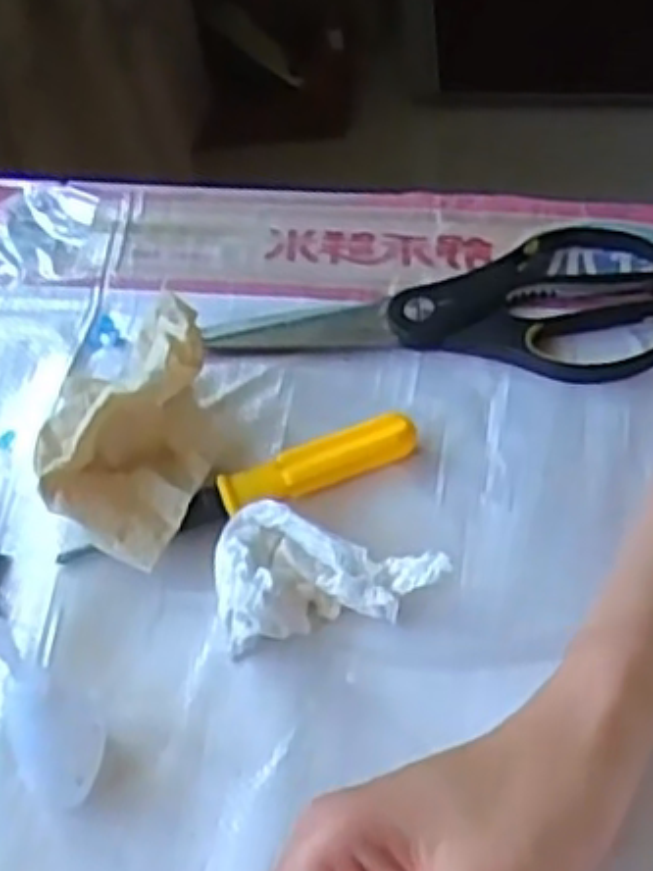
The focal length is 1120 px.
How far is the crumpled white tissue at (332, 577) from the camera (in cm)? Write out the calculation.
Edge pixels: (217, 609), (448, 557)
Physical size across the line of sight ≈ 8.7 cm
Size in the image = √((448 - 217)² + (609 - 557)²) = 237 px
Distance from the camera = focal length · physical size / size in the image = 1120 · 8.7 / 237 = 41.1 cm
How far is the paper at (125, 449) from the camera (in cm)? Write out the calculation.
Edge pixels: (190, 307), (68, 543)
Physical size across the line of sight ≈ 10.3 cm
Size in the image = √((190 - 68)² + (543 - 307)²) = 266 px
Distance from the camera = focal length · physical size / size in the image = 1120 · 10.3 / 266 = 43.4 cm
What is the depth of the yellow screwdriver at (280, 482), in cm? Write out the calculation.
Edge pixels: (187, 512), (417, 430)
Physical size across the line of sight ≈ 9.5 cm
Size in the image = √((417 - 187)² + (512 - 430)²) = 244 px
Distance from the camera = focal length · physical size / size in the image = 1120 · 9.5 / 244 = 43.6 cm
